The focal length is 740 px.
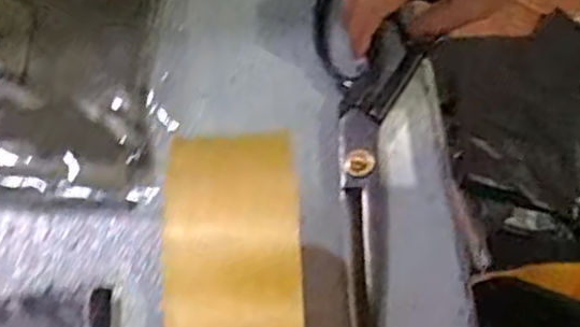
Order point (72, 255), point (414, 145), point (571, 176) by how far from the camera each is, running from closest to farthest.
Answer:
1. point (72, 255)
2. point (414, 145)
3. point (571, 176)

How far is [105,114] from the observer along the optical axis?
42.1 centimetres

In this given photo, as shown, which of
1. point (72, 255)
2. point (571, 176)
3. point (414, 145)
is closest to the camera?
point (72, 255)

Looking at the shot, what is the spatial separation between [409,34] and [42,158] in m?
0.226

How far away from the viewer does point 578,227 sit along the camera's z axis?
1.039 m

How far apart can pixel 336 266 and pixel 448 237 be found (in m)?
0.065

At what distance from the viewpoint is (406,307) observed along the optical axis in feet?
1.259

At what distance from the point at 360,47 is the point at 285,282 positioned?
0.212 m

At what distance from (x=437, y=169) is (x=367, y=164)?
0.155ft

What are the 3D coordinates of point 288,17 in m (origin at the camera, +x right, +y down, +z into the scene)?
(-0.001, -0.094, 0.469)

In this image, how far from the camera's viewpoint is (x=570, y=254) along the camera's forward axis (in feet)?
3.373

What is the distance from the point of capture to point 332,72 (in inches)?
17.54

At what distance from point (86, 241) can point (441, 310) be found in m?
0.189

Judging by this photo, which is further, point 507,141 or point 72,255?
point 507,141

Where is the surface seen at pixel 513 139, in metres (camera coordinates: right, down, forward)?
(0.335, -0.037, 1.106)

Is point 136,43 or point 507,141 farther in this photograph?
point 507,141

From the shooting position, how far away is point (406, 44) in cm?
44.4

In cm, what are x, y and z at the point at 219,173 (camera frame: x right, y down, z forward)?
(-2.7, 0.4, 28.7)

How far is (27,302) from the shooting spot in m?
0.371

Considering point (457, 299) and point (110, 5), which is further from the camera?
point (110, 5)

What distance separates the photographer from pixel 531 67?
1.165m

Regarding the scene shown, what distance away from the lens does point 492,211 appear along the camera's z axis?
1.039 meters

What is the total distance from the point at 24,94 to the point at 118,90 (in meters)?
0.054
